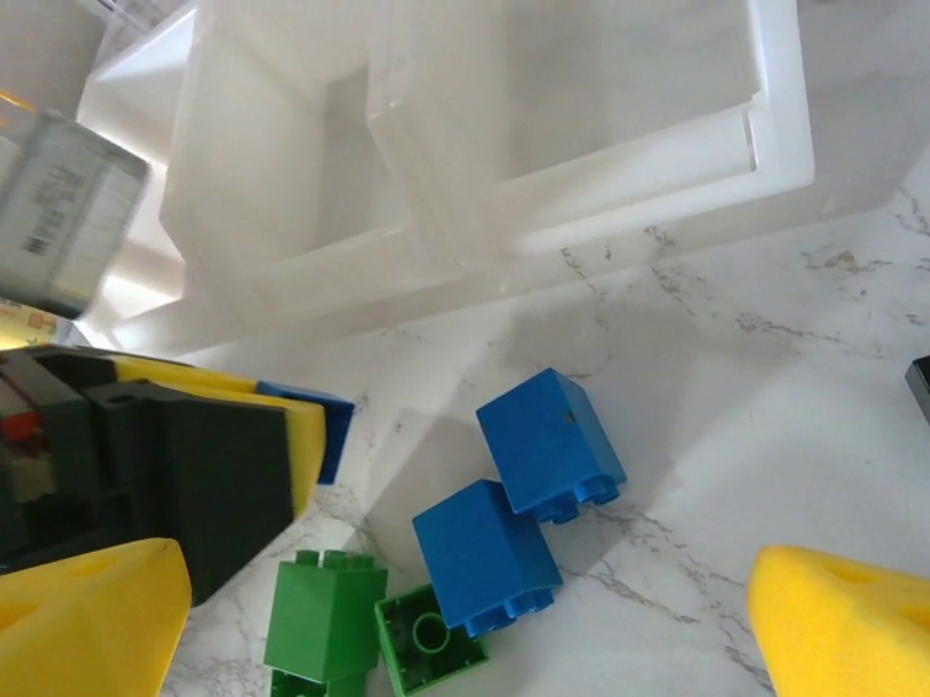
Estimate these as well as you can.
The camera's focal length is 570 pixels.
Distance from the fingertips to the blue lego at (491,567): 9 centimeters.
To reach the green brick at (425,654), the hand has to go left.
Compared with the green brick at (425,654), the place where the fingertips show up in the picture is higher.
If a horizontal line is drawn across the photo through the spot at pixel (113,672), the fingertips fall above it.
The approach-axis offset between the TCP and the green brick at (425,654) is 7 centimeters.
